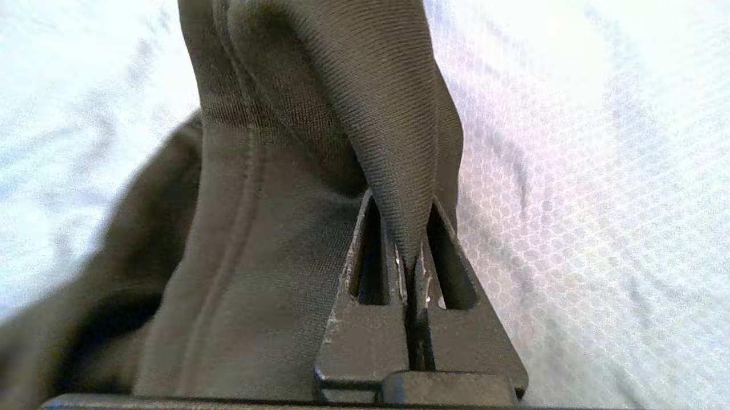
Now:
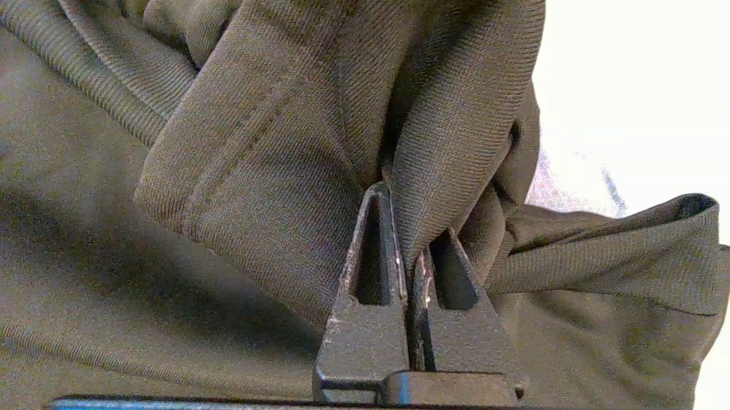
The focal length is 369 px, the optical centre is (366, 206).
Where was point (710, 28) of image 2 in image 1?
[671, 125]
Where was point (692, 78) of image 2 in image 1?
[680, 203]
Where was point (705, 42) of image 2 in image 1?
[674, 146]
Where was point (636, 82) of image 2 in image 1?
[607, 242]
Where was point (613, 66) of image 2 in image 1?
[568, 232]
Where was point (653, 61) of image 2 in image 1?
[618, 201]
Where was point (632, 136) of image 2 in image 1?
[634, 330]
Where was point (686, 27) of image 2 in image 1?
[640, 134]
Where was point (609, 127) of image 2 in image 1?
[597, 330]
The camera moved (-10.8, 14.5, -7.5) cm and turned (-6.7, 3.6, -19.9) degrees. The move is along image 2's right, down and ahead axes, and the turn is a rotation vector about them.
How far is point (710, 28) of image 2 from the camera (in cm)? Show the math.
Same point in image 1: (671, 125)
Lens distortion: small
Corrected for the turn = (671, 125) rotated by (6.7, -3.6, 19.9) degrees = (654, 187)
Disparity in y = 187 - 28 = 159 px
Pixels from centre = 187 - 206 = -19 px
Depth = (focal length * move down - pixels from centre * move ahead) / disparity = (369 * 14.5 - (-19) * (-7.5)) / 159 = (5350.5 - 142.5) / 159 = 5208 / 159 = 32.8 cm
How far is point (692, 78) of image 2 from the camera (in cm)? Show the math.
Same point in image 1: (680, 203)
Lens distortion: small
Corrected for the turn = (680, 203) rotated by (6.7, -3.6, 19.9) degrees = (631, 259)
Disparity in y = 259 - 78 = 181 px
Pixels from centre = 259 - 206 = 53 px
Depth = (focal length * move down - pixels from centre * move ahead) / disparity = (369 * 14.5 - 53 * (-7.5)) / 181 = (5350.5 - (-397.5)) / 181 = 5748 / 181 = 31.8 cm
